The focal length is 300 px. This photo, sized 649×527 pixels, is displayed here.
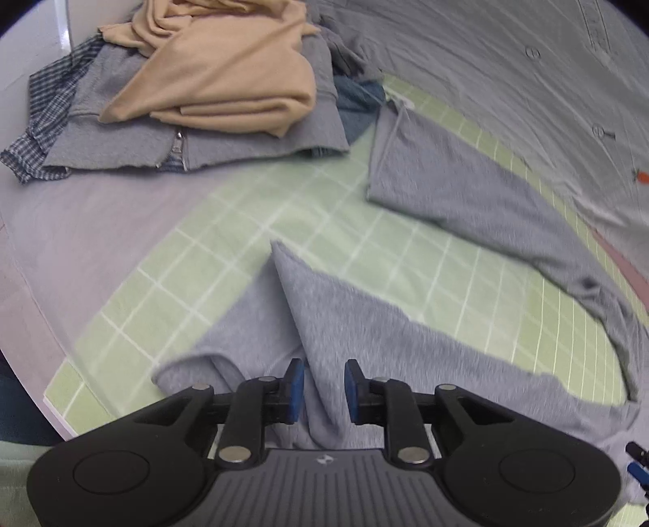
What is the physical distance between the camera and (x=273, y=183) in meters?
0.273

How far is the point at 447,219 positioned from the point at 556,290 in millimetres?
206

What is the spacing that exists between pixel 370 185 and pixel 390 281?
4.22 inches

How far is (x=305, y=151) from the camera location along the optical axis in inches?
11.90

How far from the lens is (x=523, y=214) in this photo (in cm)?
34.9

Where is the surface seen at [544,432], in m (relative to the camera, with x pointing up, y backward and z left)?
(-0.036, -0.057, -0.057)

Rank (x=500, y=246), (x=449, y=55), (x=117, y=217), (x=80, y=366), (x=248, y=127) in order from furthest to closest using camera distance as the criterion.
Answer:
(x=449, y=55) > (x=500, y=246) > (x=248, y=127) > (x=117, y=217) > (x=80, y=366)

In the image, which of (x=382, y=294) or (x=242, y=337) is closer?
(x=242, y=337)

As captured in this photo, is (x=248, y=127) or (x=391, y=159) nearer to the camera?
(x=248, y=127)

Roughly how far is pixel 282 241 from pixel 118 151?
20.5cm

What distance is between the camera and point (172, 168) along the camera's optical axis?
248 mm

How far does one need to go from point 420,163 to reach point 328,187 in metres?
0.140

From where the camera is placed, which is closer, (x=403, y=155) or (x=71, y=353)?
(x=71, y=353)

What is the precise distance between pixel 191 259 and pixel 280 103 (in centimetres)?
16.3

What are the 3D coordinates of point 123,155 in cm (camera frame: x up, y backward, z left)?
(13.9, -23.0, 20.1)

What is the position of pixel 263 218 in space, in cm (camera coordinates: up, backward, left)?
(6.6, -25.3, 5.2)

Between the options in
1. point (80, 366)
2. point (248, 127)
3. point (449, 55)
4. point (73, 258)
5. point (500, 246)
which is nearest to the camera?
point (80, 366)

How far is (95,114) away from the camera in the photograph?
8.99 inches

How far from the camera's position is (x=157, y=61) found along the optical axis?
0.209 metres

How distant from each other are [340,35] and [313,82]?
9.58 inches

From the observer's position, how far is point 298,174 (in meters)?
0.285

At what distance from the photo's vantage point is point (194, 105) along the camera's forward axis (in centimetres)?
23.6

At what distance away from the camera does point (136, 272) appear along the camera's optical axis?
0.674ft
